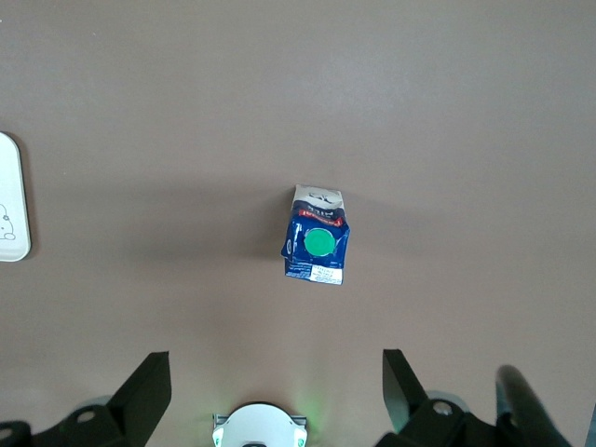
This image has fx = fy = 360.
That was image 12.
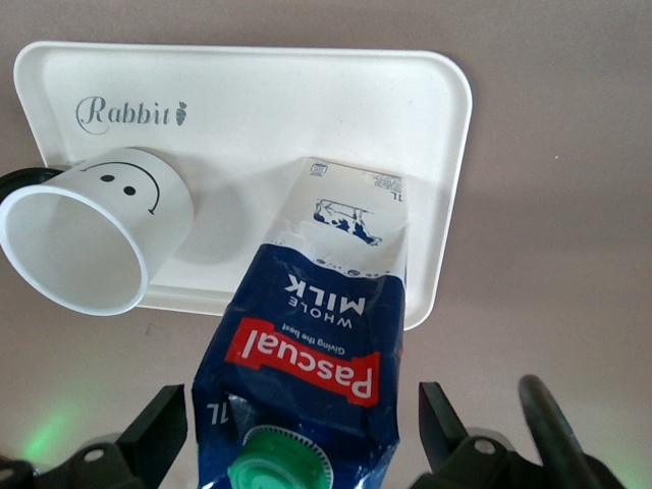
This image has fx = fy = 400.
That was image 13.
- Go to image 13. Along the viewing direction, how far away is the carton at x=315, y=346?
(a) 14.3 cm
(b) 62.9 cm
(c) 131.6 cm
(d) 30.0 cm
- a
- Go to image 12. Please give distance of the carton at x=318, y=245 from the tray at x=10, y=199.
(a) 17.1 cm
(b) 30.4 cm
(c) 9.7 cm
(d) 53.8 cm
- d
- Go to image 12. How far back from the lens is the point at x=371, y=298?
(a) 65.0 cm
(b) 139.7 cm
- a
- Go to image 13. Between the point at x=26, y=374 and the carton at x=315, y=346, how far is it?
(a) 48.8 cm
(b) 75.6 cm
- a
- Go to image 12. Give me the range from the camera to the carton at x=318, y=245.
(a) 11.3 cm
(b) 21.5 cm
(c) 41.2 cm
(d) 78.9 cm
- c
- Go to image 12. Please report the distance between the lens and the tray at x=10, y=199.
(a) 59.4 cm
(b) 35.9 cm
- a
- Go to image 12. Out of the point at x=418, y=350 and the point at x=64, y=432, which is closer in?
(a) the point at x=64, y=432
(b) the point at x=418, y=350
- a
